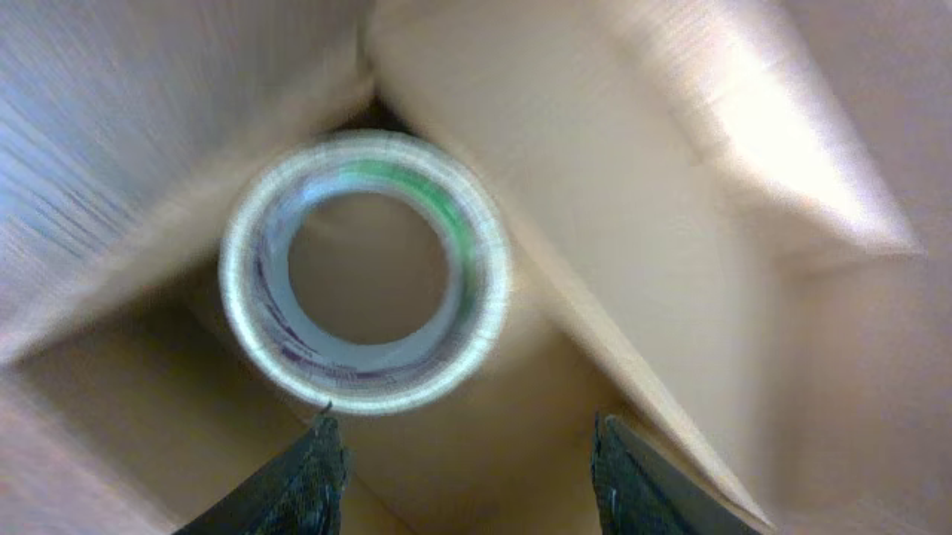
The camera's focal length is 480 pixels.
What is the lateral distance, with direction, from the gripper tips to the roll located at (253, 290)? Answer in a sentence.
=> To be in line with the roll located at (253, 290), the fingertips should slide 3.2 in to the left.
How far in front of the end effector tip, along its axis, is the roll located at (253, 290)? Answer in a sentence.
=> Along the tool axis, the roll located at (253, 290) sits beyond the tool tip by 3.3 in.
